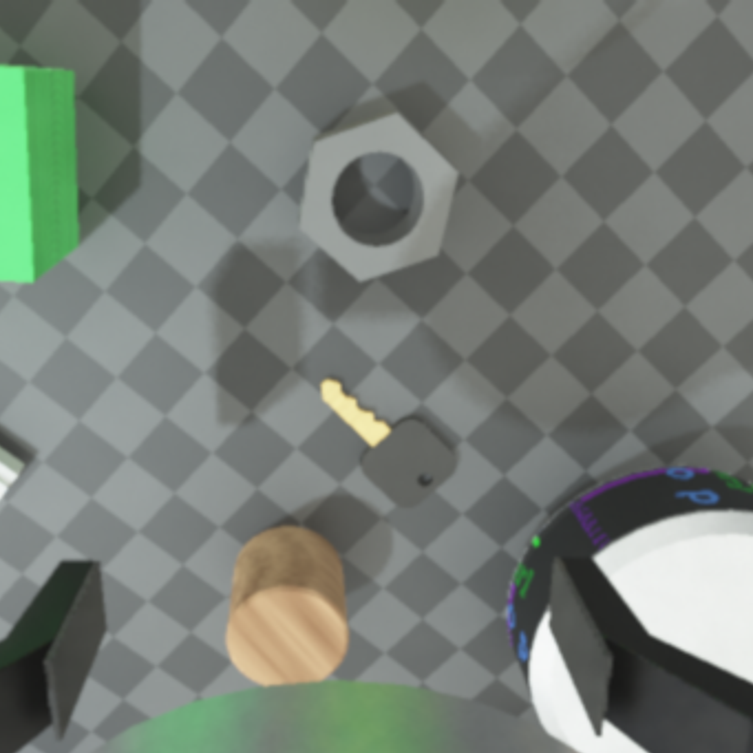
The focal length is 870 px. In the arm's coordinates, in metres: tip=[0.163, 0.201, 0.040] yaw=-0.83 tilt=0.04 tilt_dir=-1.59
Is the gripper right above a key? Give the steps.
Key: pixel (396, 451)
Spot straight below the gripper: (318, 463)
Gap right in the picture ≈ 0.020 m
Gap up in the picture ≈ 0.004 m
Picture right, in the arm's axes = (cos(yaw), sin(yaw)) = (cos(-0.83), sin(-0.83)) = (0.675, -0.738)
Picture up, in the arm's axes = (-sin(yaw), cos(yaw)) = (0.738, 0.675)
Move = gap right × picture right + gap up × picture up = 0.020 × (0.675, -0.738) + 0.004 × (0.738, 0.675) = (0.016, -0.012) m
New position = tip + move = (0.163, 0.201) + (0.016, -0.012) = (0.179, 0.189) m
Distance to move = √(0.016² + (-0.012)²) = 0.02000 m
Lined up (within 0.02 m)? 0.02000 ≥ 0.02, so no
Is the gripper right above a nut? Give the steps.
Nut: pixel (409, 230)
Spot straight below the gripper: (318, 463)
Gap right in the picture ≈ 0.021 m
Gap up in the picture ≈ 0.064 m
Picture right, in the arm's axes = (cos(yaw), sin(yaw)) = (cos(-0.83), sin(-0.83)) = (0.675, -0.738)
Picture up, in the arm's axes = (-sin(yaw), cos(yaw)) = (0.738, 0.675)
Move = gap right × picture right + gap up × picture up = 0.021 × (0.675, -0.738) + 0.064 × (0.738, 0.675) = (0.061, 0.028) m
New position = tip + move = (0.163, 0.201) + (0.061, 0.028) = (0.224, 0.229) m
Distance to move = √(0.061² + 0.028²) = 0.067 m
Lined up (within 0.02 m)? 0.067 ≥ 0.02, so no
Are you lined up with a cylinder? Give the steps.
Cylinder: pixel (288, 608)
Spot straight below the gripper: (318, 463)
Gap right in the picture ≈ -0.008 m
Gap up in the picture ≈ -0.024 m
Picture right, in the arm's axes = (cos(yaw), sin(yaw)) = (cos(-0.83), sin(-0.83)) = (0.675, -0.738)
Picture up, in the arm's axes = (-sin(yaw), cos(yaw)) = (0.738, 0.675)
Move = gap right × picture right + gap up × picture up = -0.008 × (0.675, -0.738) + (-0.024) × (0.738, 0.675) = (-0.023, -0.010) m
New position = tip + move = (0.163, 0.201) + (-0.023, -0.010) = (0.140, 0.191) m
Distance to move = √((-0.023)² + (-0.010)²) = 0.025 m
Lined up (within 0.02 m)? 0.025 ≥ 0.02, so no
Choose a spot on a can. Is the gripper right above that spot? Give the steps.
Can: pixel (692, 595)
Spot straight below the gripper: (318, 463)
Gap right in the picture ≈ 0.089 m
Gap up in the picture ≈ -0.021 m
Picture right, in the arm's axes = (cos(yaw), sin(yaw)) = (cos(-0.83), sin(-0.83)) = (0.675, -0.738)
Picture up, in the arm's axes = (-sin(yaw), cos(yaw)) = (0.738, 0.675)
Move = gap right × picture right + gap up × picture up = 0.089 × (0.675, -0.738) + (-0.021) × (0.738, 0.675) = (0.045, -0.080) m
New position = tip + move = (0.163, 0.201) + (0.045, -0.080) = (0.208, 0.121) m
Distance to move = √(0.045² + (-0.080)²) = 0.092 m
Lined up (within 0.02 m)? 0.092 ≥ 0.02, so no
